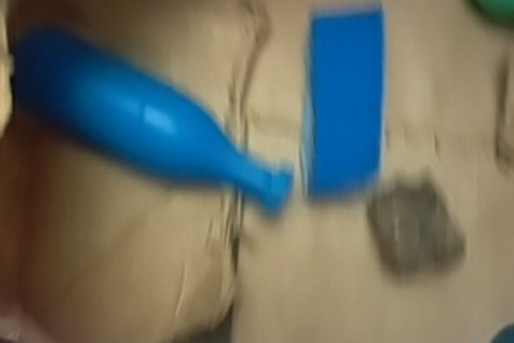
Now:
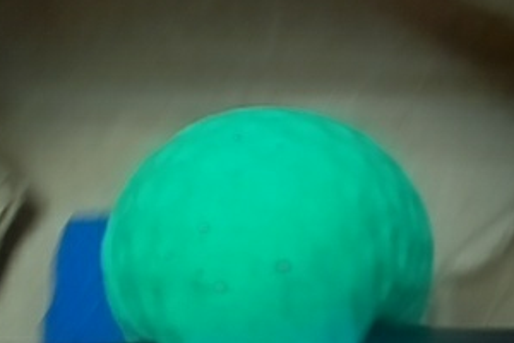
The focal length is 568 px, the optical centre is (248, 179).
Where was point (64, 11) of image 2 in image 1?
out of view
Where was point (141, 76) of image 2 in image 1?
out of view
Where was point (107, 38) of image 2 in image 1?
out of view
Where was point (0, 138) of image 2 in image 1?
out of view
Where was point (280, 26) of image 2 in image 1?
out of view
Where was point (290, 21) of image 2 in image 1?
out of view
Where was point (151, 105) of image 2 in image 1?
out of view
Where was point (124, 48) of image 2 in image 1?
out of view
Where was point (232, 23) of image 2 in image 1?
out of view
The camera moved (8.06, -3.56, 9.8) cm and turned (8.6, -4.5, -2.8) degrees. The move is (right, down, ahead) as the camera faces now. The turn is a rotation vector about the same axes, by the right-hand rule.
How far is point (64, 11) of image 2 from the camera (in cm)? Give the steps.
In image 1: out of view, so can't triangulate
Depth by eye ~ 13.3 cm
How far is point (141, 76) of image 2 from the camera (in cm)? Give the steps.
In image 1: out of view, so can't triangulate
Depth by eye ~ 14.3 cm
